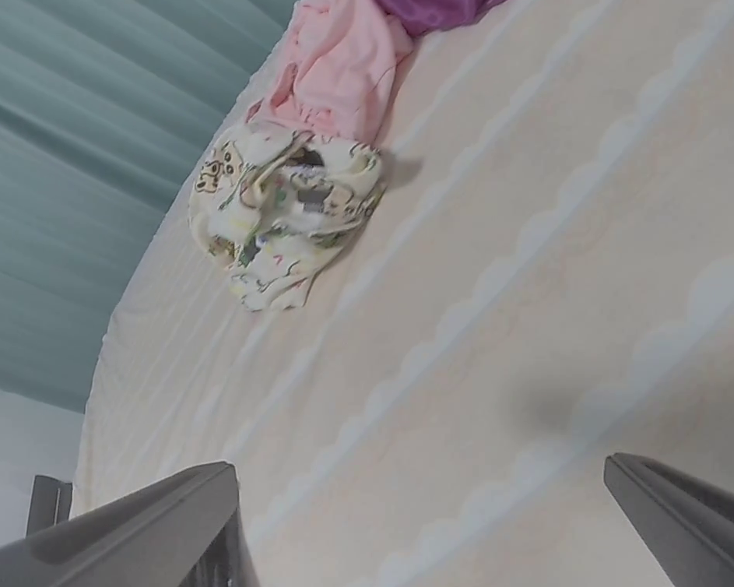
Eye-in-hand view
How far back from the lens is the spot at pixel (163, 271), in meters? It's roughly 0.895 metres from the lens.
Estimate depth: the spot at pixel (79, 133). Report lengths in meters. I'd say 1.366 metres.
I need to know which of the spot at pixel (242, 363) and the spot at pixel (555, 400) is farther from the camera. It's the spot at pixel (242, 363).
Checking: how far is the spot at pixel (535, 467) from my camera right now, in meters? That's 0.135 metres.
what's the real distance the spot at pixel (242, 363) to the spot at pixel (79, 133)
Report lengths in meters. Roughly 1.605 metres.
I'd like the distance from the camera to the spot at pixel (717, 169). Report lengths in meters. Maybe 0.113 metres.
